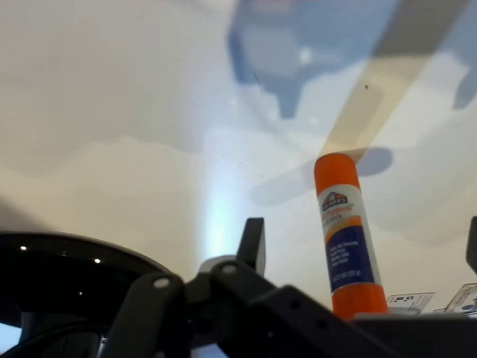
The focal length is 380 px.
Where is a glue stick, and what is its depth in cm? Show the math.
Pixel: (349, 235)
Edges: (324, 239), (369, 231)
Apparent size = sqrt((369 - 324)^2 + (239 - 231)^2) = 46 px
True size ≈ 2.5 cm
Depth = focal length * true size / apparent size = 380 * 2.5 / 46 = 20.7 cm
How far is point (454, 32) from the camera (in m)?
0.175
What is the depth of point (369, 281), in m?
0.183
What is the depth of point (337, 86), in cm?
19.5
